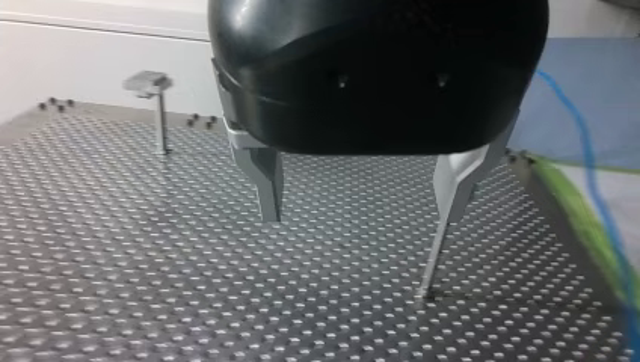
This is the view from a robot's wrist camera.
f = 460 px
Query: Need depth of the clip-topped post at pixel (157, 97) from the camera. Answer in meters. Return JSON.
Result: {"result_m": 0.601}
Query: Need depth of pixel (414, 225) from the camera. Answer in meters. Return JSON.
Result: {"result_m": 0.544}
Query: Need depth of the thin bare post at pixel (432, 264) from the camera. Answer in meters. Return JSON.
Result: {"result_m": 0.421}
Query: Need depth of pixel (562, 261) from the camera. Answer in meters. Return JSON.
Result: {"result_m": 0.509}
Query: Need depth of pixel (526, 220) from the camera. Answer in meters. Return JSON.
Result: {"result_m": 0.580}
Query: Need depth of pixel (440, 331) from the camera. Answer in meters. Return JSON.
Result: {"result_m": 0.397}
